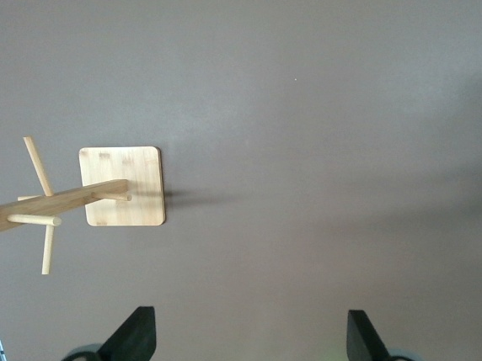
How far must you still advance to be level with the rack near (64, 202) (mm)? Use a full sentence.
Measured along the approach axis, the fingertips are short of the rack near (64, 202) by 286 mm.
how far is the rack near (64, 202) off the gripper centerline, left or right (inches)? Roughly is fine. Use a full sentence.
The arm's lateral step to align the jaws with the rack near (64, 202) is 11 in left.
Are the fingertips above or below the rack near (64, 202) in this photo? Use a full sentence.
The fingertips appear below the rack near (64, 202) in the photo.
